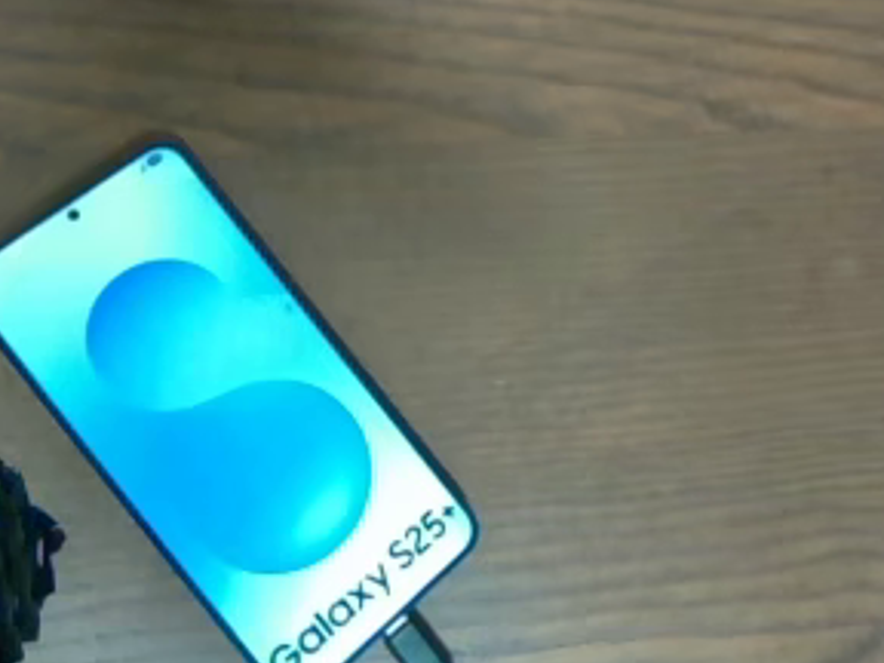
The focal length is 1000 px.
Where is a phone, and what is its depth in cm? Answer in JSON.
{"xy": [280, 483], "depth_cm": 28.9}
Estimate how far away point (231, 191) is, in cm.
31.6
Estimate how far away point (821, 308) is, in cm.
36.6
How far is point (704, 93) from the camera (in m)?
0.376
